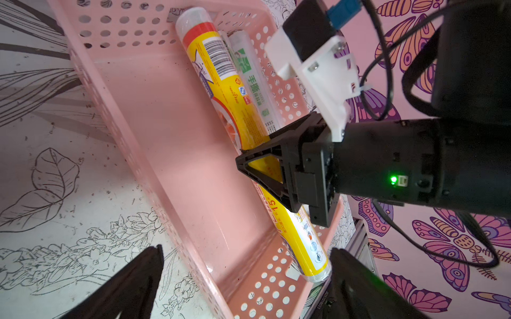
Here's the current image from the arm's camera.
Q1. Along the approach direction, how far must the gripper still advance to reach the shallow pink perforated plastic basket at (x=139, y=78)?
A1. Around 158 millimeters forward.

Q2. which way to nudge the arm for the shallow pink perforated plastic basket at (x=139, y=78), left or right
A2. Left, I think.

